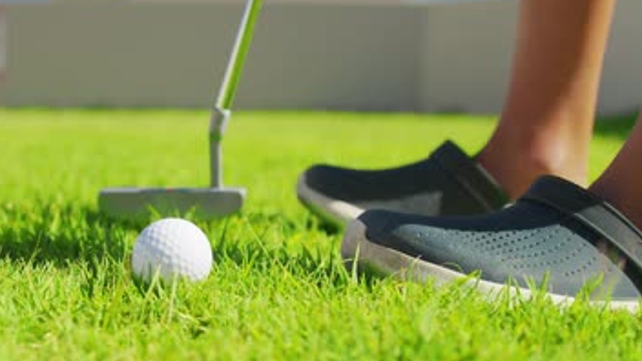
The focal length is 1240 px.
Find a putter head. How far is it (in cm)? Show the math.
Pixel: (170, 203)
Edge pixels: (99, 203), (245, 199)
Size in pixels = √((245 − 99)² + (203 − 199)²) = 146 px
Actual size ≈ 10.0 cm
Distance = focal length × actual size / size in pixels = 1240 × 10.0 / 146 = 84.9 cm
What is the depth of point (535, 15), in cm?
81.1
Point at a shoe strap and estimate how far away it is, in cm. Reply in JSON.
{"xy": [611, 232], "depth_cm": 65.6}
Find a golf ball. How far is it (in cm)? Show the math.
Pixel: (172, 252)
Edge pixels: (134, 252), (210, 252)
Size in pixels = 210 − 134 = 76 px
Actual size ≈ 4.1 cm
Distance = focal length × actual size / size in pixels = 1240 × 4.1 / 76 = 66.9 cm
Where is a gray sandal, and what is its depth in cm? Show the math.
Pixel: (402, 188)
Edge pixels: (298, 194), (497, 185)
Size in pixels = √((497 − 298)² + (194 − 185)²) = 199 px
Actual size ≈ 13.5 cm
Distance = focal length × actual size / size in pixels = 1240 × 13.5 / 199 = 84.1 cm
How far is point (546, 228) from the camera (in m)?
0.672
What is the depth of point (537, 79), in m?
0.820
